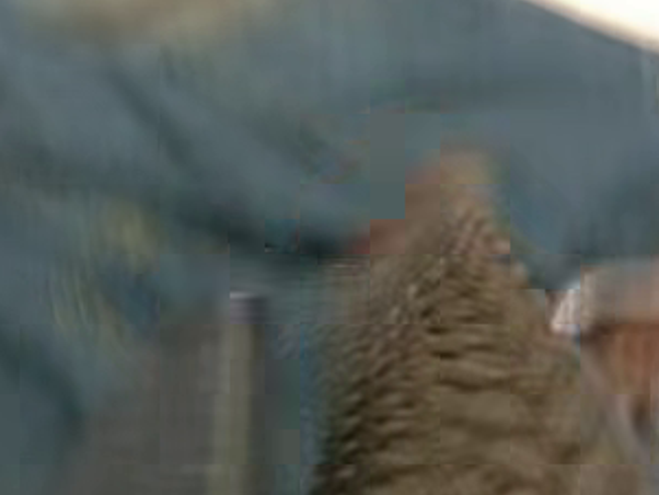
Q: I need the depth offset of pixel <248, 88> relative to the dark-brown braided belt at pixel <473, 485>, please.
Options: 27.4 centimeters | 13.0 centimeters
A: 27.4 centimeters
Q: Say whether pixel <178, 29> sits closer to the lens than pixel <108, 95> does.
Options: Yes | No
A: No
Q: is the camera less than 30 centimeters away from pixel <204, 12>
Options: No | Yes
A: No
Q: What depth does the camera see pixel <546, 110> at?
Options: 23.5 centimeters | 16.7 centimeters | 46.7 centimeters | 33.2 centimeters
A: 33.2 centimeters
Q: How much distance separates the camera from pixel <51, 106>?
Options: 31.3 centimeters | 18.4 centimeters | 6.4 centimeters | 10.9 centimeters
A: 31.3 centimeters
Q: Can you tell how far pixel <215, 220> is from the camera?
Options: 26.9 centimeters | 12.9 centimeters
A: 26.9 centimeters
